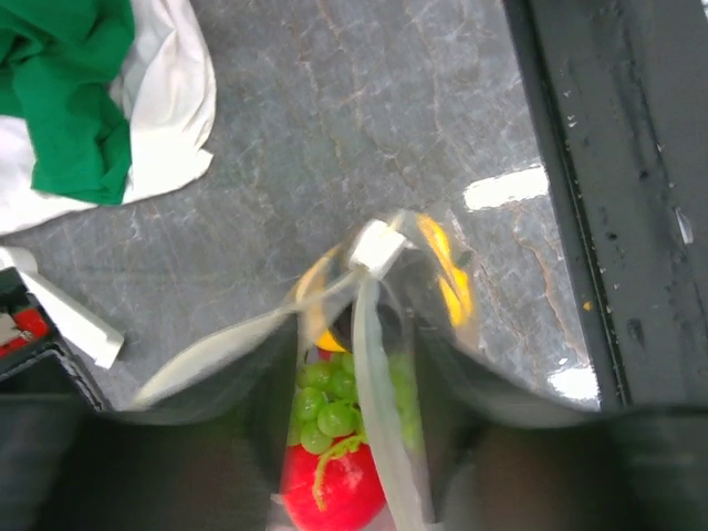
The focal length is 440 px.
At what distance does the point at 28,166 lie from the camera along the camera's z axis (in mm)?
492

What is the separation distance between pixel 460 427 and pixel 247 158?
1.315 feet

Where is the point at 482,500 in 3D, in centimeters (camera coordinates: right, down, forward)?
(1.8, 3.4, 6.3)

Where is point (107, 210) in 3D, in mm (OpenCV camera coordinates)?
(-275, -61, 469)

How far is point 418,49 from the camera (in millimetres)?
381

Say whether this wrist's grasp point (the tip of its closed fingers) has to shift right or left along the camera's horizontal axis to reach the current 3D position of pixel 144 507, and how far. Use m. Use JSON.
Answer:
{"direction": "left", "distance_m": 0.021}

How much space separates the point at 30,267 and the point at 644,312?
0.608 m

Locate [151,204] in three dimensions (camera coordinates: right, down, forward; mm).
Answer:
(-220, -66, 453)

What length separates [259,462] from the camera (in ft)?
0.254

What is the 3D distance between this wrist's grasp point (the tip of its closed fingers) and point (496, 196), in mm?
249

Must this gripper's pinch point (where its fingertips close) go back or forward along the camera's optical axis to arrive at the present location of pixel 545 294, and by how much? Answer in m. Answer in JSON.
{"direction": "forward", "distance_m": 0.193}

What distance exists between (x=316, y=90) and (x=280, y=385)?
0.365m

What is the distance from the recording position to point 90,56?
41.3 cm

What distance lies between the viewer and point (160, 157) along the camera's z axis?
42.9 cm

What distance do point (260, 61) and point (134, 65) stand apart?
0.445 ft

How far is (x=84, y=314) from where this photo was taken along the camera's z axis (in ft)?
1.489

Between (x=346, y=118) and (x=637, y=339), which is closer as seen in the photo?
(x=637, y=339)

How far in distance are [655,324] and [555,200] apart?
0.386 ft

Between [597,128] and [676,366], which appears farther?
[597,128]

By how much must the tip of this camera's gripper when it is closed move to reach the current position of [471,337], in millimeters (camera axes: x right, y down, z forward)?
(93, 39, 205)

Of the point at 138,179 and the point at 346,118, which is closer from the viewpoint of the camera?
the point at 346,118

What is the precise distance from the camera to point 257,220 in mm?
417

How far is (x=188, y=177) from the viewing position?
430 millimetres

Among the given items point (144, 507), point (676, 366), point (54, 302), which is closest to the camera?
point (144, 507)

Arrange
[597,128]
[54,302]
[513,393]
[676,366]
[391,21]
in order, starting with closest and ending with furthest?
[513,393] → [676,366] → [597,128] → [391,21] → [54,302]

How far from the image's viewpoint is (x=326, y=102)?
40.3cm

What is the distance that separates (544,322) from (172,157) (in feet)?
1.232
